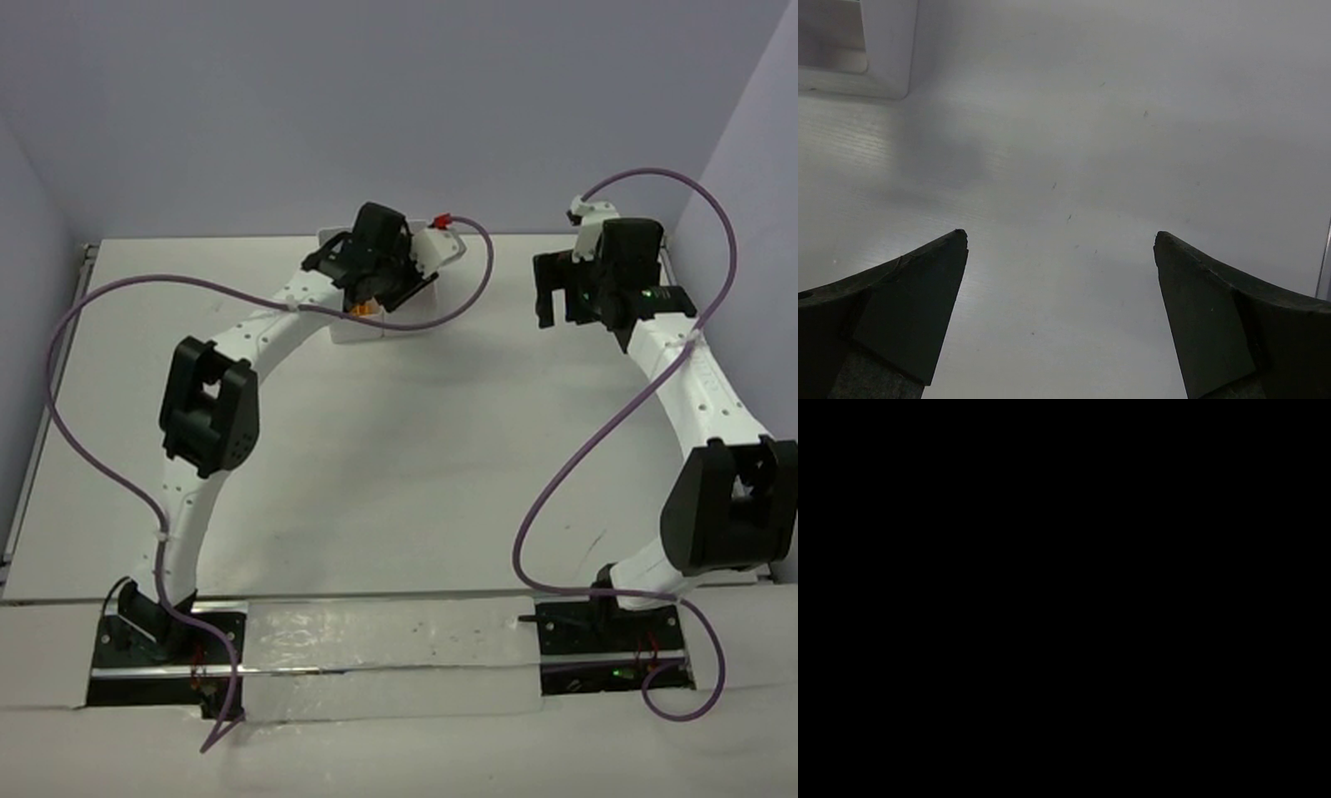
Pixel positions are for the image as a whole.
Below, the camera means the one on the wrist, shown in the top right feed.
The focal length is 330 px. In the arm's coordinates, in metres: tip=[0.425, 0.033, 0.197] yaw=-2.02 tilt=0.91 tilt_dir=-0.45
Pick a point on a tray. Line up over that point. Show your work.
Tray: pixel (877, 50)
Spot straight below the gripper: (1066, 222)
Gap right in the image ~ -0.156 m
Gap up in the image ~ 0.144 m
Image right, in the arm's axes = (cos(yaw), sin(yaw)) = (cos(-2.02), sin(-2.02)) = (-0.434, -0.901)
Image up, in the arm's axes = (-sin(yaw), cos(yaw)) = (0.901, -0.434)
Move = gap right * image right + gap up * image up = -0.156 * (-0.434, -0.901) + 0.144 * (0.901, -0.434) = (0.197, 0.078) m
Target = tip + move = (0.425, 0.033) + (0.197, 0.078) = (0.622, 0.111) m
Distance to move = sqrt(0.197**2 + 0.078**2) = 0.212 m
Lined up before moving (within 0.02 m)? 0.212 >= 0.02, so no
